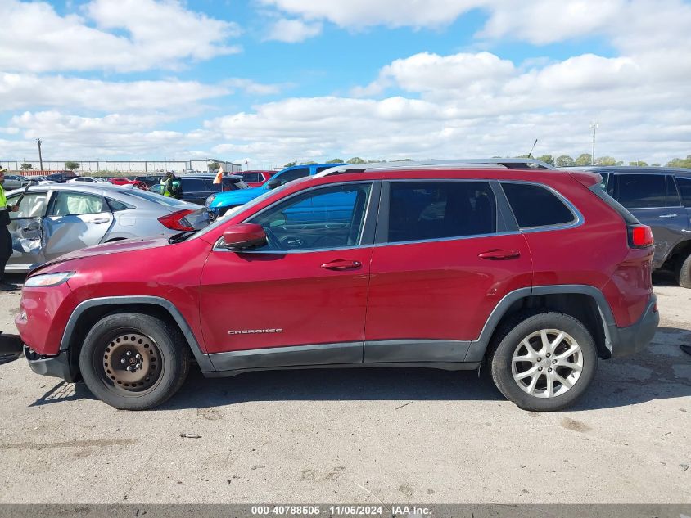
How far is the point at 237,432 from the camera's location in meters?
3.77

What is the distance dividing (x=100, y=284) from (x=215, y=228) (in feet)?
2.93

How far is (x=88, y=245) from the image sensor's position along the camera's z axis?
7.88m

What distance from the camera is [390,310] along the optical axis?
12.8 feet

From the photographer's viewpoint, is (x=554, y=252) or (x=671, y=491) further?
(x=554, y=252)

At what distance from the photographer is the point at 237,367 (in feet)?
13.1

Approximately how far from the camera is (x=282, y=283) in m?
3.84

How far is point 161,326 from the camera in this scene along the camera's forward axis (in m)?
3.94

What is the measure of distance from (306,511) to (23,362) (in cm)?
369

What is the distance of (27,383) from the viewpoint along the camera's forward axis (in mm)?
4693

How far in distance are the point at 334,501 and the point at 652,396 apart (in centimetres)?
284

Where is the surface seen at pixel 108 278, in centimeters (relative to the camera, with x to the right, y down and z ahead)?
(-167, 14, 387)

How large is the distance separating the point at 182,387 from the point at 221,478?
1.46 m

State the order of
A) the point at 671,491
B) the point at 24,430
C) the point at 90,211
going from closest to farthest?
1. the point at 671,491
2. the point at 24,430
3. the point at 90,211

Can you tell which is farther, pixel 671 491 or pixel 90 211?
pixel 90 211

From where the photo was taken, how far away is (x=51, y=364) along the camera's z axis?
13.2ft

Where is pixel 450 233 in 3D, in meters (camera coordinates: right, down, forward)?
(0.76, -0.18, 3.98)

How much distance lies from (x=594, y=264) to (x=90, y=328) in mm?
3730

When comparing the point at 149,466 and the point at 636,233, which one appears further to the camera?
the point at 636,233

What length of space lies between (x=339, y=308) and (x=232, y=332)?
79cm

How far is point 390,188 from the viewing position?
407 cm

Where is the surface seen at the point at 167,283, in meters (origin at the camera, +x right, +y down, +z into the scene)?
(-1.25, 0.17, 3.85)

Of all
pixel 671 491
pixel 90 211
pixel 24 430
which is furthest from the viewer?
pixel 90 211
